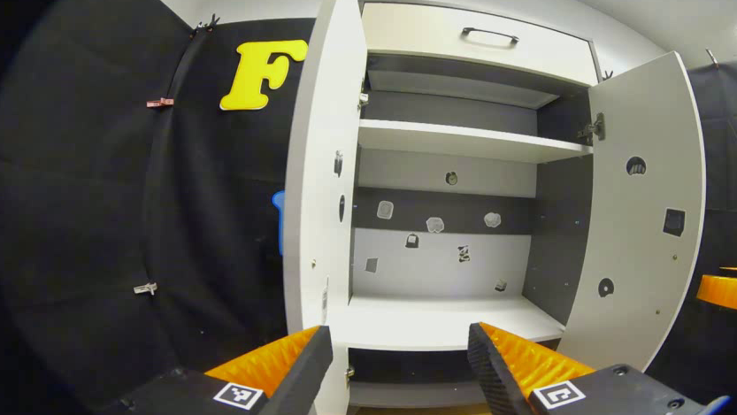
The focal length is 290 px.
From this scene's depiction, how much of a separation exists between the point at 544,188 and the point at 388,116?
510 mm

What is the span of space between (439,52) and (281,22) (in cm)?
80.8

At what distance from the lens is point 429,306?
0.730 metres

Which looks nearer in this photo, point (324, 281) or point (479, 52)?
point (324, 281)

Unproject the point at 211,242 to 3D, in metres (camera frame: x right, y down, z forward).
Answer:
(-0.524, 0.136, 0.836)

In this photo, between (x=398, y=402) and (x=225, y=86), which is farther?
(x=225, y=86)

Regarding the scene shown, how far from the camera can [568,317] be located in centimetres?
48.6

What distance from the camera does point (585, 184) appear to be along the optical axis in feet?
1.582

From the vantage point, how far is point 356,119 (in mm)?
450

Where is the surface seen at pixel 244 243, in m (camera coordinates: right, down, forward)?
(-0.414, 0.138, 0.873)

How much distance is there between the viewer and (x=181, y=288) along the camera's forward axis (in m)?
0.781

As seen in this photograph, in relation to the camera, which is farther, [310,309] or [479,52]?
[479,52]

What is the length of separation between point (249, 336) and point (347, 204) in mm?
776

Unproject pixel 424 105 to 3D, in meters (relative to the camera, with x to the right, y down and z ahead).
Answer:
(0.156, -0.334, 0.757)

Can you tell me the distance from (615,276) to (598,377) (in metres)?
0.463

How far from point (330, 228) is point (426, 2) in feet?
1.910

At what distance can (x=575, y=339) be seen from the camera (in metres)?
0.420

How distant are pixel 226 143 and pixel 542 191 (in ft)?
3.366

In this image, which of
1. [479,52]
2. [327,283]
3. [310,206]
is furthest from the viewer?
[479,52]

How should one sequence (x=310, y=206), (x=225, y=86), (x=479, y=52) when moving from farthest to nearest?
(x=225, y=86), (x=479, y=52), (x=310, y=206)

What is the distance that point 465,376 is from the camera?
2.050ft

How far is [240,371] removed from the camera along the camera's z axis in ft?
0.307

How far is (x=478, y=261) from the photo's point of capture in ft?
2.630
